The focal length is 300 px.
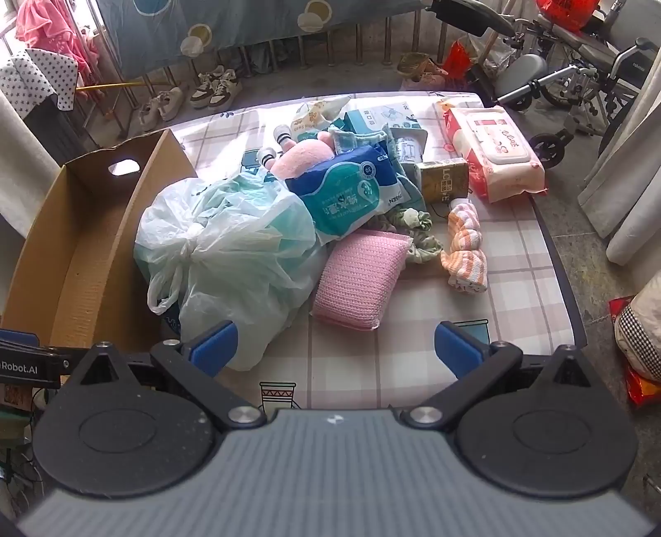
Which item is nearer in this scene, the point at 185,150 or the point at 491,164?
the point at 491,164

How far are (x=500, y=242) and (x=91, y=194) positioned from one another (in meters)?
0.739

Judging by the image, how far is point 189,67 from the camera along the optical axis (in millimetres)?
1309

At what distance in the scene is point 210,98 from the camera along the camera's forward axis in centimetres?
125.6

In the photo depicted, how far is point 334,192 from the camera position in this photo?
0.324m

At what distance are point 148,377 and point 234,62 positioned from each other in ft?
5.521

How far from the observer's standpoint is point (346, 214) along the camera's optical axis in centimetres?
33.2

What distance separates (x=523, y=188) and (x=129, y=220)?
0.518 meters

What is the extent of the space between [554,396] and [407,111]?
510 mm

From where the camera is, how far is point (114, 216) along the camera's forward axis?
0.466 metres

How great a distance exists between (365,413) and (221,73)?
161.0 centimetres

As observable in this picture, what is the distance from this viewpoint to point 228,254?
25.7cm

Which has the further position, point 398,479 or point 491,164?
point 491,164

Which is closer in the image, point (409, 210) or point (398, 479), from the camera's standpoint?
point (398, 479)

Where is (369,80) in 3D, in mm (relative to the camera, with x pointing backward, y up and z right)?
(-1297, 812, 161)

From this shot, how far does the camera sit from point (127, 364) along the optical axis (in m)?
0.068

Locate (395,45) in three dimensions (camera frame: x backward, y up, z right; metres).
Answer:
(-1.325, 1.074, 0.311)

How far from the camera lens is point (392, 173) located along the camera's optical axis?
0.355 meters

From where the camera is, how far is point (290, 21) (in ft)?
3.684

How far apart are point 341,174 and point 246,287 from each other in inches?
6.02

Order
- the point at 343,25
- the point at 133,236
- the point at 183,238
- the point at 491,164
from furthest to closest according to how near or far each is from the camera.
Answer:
the point at 343,25 > the point at 491,164 > the point at 133,236 > the point at 183,238

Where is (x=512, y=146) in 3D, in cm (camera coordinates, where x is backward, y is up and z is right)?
(-38.9, 15.8, 26.4)

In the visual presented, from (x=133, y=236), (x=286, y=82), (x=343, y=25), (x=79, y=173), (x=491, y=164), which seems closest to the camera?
(x=133, y=236)
